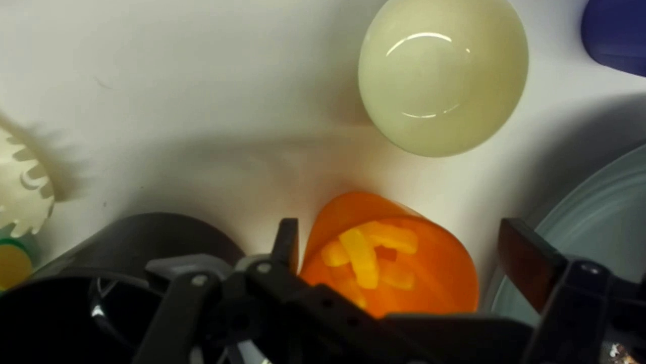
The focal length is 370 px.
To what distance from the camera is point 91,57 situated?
0.190 meters

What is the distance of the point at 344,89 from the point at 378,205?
0.221 feet

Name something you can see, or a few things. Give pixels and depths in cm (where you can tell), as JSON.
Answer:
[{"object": "blue cup", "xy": [618, 38], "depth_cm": 17.7}, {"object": "bowl", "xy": [444, 81], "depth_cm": 19.2}, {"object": "pot", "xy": [151, 240], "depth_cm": 17.1}, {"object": "plate", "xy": [596, 223], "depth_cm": 23.7}, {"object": "orange cup", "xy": [439, 268]}]

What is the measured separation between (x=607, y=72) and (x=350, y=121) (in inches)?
5.92

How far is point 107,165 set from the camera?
206mm

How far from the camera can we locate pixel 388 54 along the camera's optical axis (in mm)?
186

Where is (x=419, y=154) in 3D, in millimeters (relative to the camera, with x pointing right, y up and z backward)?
(46, 13, -178)

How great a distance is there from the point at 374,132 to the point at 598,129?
5.37 inches

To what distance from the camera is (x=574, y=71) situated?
0.693 ft

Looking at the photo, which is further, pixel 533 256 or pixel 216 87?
pixel 216 87

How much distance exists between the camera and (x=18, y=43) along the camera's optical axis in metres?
0.185

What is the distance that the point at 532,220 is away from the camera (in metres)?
0.228

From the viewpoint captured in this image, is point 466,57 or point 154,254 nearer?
point 154,254

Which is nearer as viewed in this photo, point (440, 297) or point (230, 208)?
point (440, 297)

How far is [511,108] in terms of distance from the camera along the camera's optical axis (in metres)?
0.176

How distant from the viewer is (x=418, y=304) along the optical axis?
0.173 m

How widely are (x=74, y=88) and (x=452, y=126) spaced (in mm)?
197

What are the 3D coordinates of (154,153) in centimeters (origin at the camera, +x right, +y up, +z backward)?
(-9.5, 1.6, -20.7)
